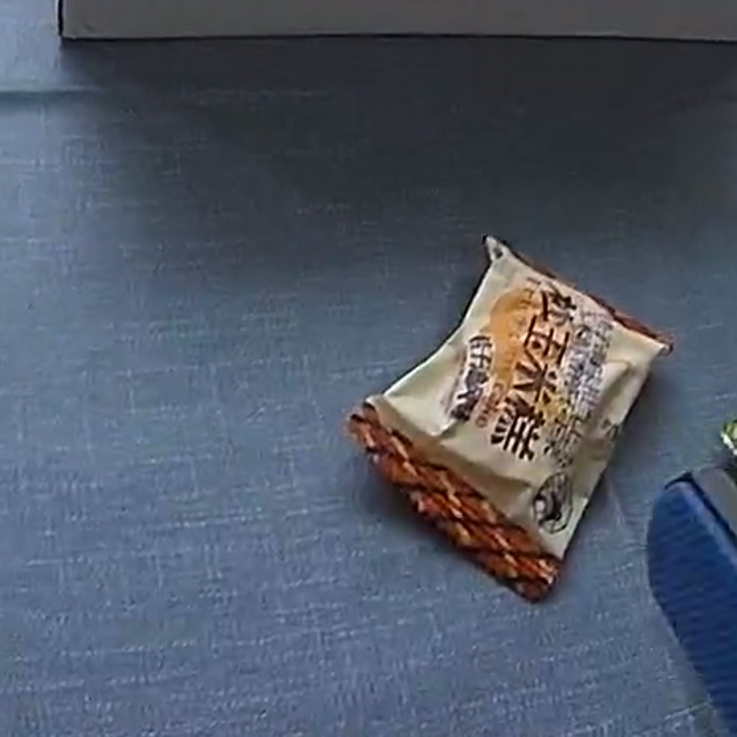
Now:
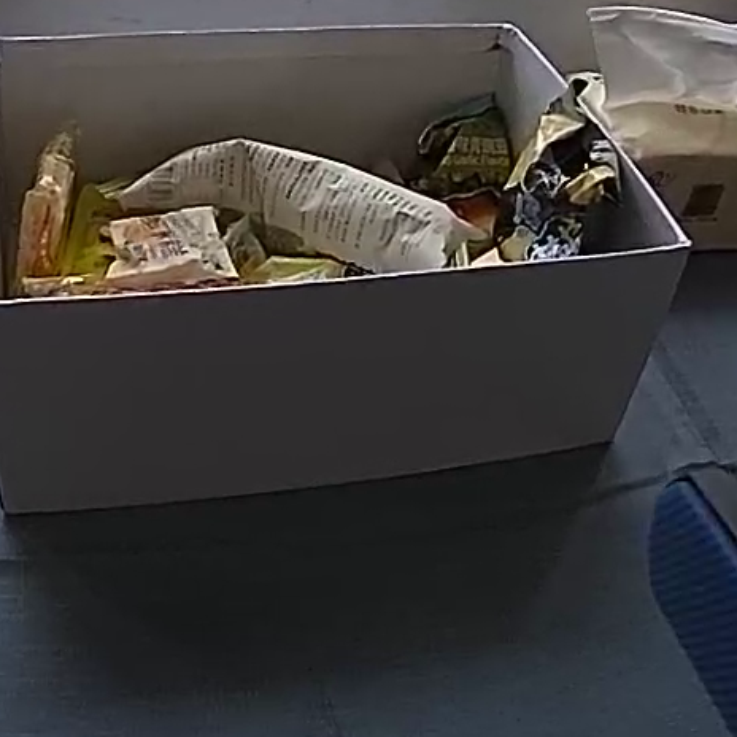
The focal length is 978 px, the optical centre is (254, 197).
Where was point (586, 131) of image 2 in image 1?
out of view
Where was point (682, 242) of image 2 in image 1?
out of view
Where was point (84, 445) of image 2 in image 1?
out of view
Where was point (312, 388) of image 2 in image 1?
out of view
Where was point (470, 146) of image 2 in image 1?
out of view
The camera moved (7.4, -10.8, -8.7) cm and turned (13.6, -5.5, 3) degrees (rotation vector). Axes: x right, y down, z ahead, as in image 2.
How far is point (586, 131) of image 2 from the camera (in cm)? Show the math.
Same point in image 1: out of view, so can't triangulate
Depth by eye ≈ 42.6 cm
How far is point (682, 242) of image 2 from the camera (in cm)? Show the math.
Same point in image 1: out of view, so can't triangulate
Depth by eye ≈ 37.4 cm
